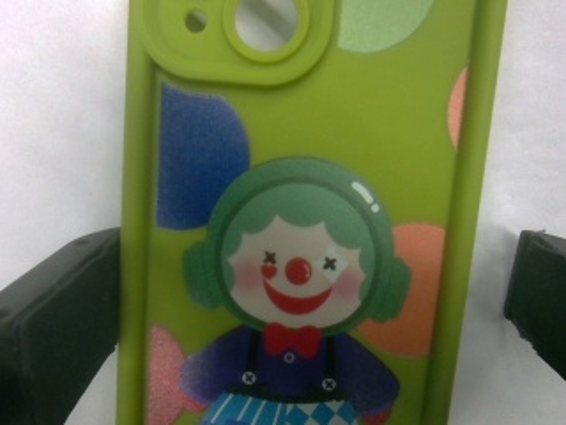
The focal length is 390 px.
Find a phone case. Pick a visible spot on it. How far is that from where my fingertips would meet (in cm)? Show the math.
Where the fingertips would meet: at (312, 235), depth ≈ 11.2 cm
Phone case: at (305, 156), depth ≈ 8.1 cm
Forward = object depth − fingertip depth = 8.1 − 11.2 = -3.1 cm
Right of the fingertips ≈ -0.4 cm
Down from the fingertips ≈ -1.8 cm
Distance = √(forward² + right² + down²) = √((-3.1)² + (-0.4)² + (-1.8)²) = 3.6 cm
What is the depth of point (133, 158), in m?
0.078
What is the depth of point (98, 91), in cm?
9.1
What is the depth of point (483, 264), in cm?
9.7
